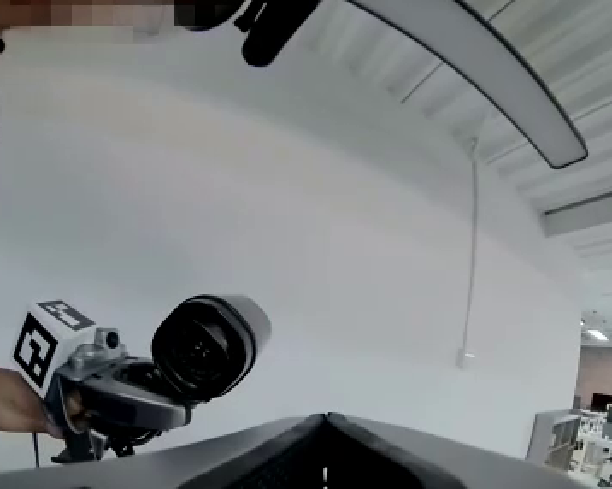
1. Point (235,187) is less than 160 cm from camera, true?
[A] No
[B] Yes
B
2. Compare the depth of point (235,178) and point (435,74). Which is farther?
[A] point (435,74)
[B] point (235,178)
A
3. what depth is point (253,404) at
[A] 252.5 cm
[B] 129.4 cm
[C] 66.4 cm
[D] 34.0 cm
C
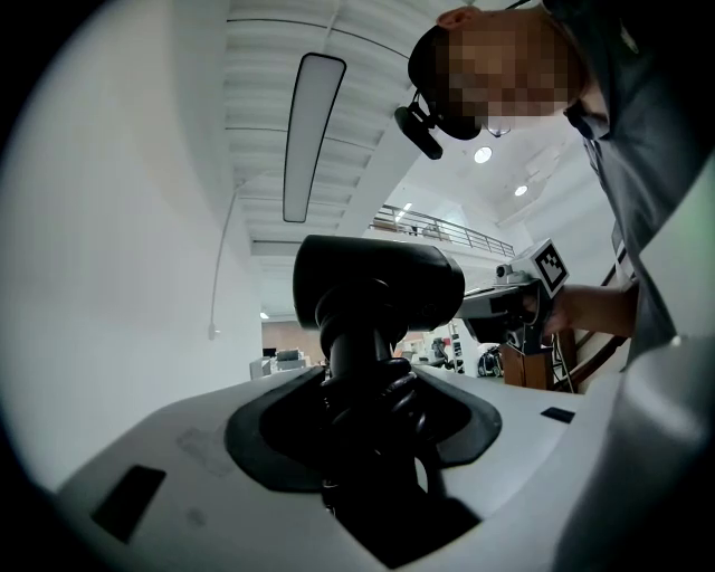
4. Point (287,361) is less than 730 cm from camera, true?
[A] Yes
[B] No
A
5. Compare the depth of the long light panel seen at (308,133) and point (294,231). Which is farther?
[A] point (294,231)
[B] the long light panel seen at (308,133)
A
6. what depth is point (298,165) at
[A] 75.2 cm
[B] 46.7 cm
A
